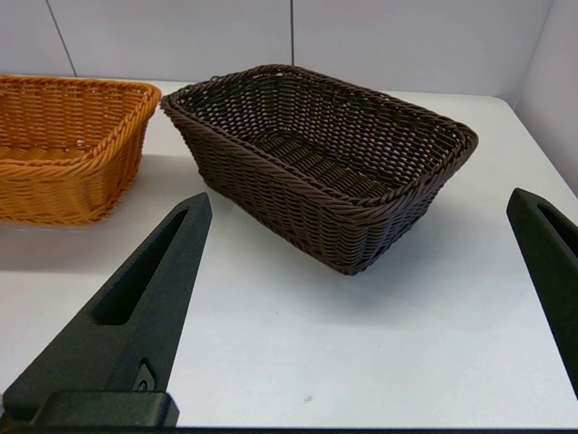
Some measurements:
Depth comparison of the spot at pixel 251,354 and the spot at pixel 570,150: the farther is the spot at pixel 570,150.
Of the spot at pixel 334,416 and the orange-tan basket at pixel 34,144, the camera is farther from the orange-tan basket at pixel 34,144.
The image puts the dark brown basket at pixel 322,157 at a depth of 51.2 centimetres.
